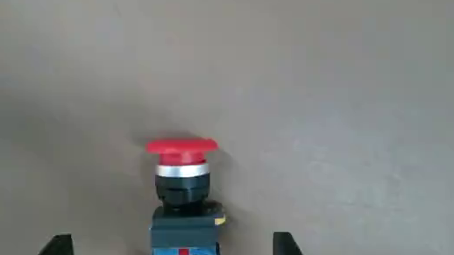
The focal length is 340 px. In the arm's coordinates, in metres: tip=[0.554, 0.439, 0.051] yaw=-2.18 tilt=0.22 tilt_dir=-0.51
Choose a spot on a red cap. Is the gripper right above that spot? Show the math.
Red cap: at (182, 150)
Where the gripper would land: (178, 230)
Offset right in the image ≈ 0.003 m
Offset up in the image ≈ 0.040 m
Image right, in the arm's axes = (cos(yaw), sin(yaw)) = (cos(-2.18), sin(-2.18)) = (-0.572, -0.820)
Image up, in the arm's axes = (-sin(yaw), cos(yaw)) = (0.820, -0.572)
Move = offset right · image right + offset up · image up = 0.003 · (-0.572, -0.820) + 0.040 · (0.820, -0.572) = (0.031, -0.025) m
New position = tip + move = (0.554, 0.439) + (0.031, -0.025) = (0.585, 0.414) m
Distance to move = √(0.031² + (-0.025)²) = 0.040 m
Lined up (within 0.02 m)? 0.040 ≥ 0.02, so no
